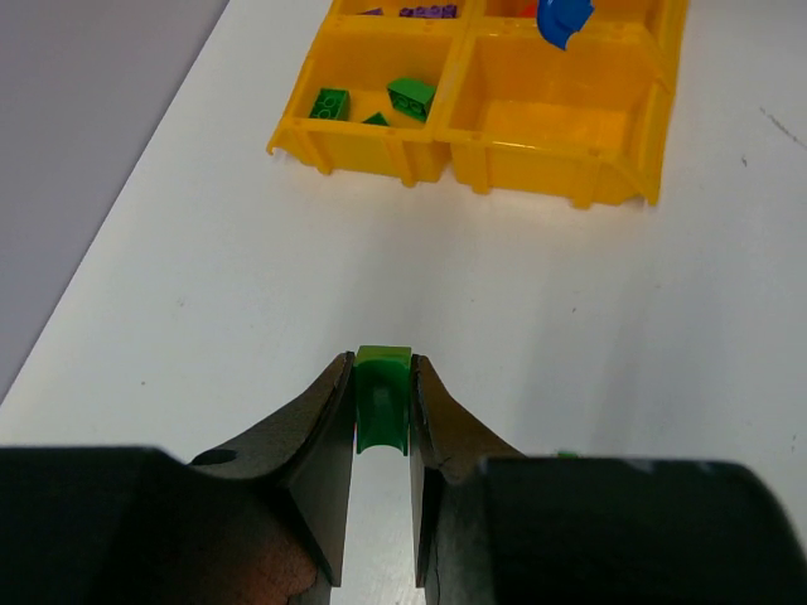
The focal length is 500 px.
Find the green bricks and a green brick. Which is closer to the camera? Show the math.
Green bricks: at (410, 90), depth: about 46.8 cm
Green brick: at (382, 403), depth: about 10.2 cm
Compare the depths: 10.2 < 46.8
Answer: green brick
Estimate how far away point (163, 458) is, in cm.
3.5
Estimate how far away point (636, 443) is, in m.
0.357
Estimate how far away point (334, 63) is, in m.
0.499
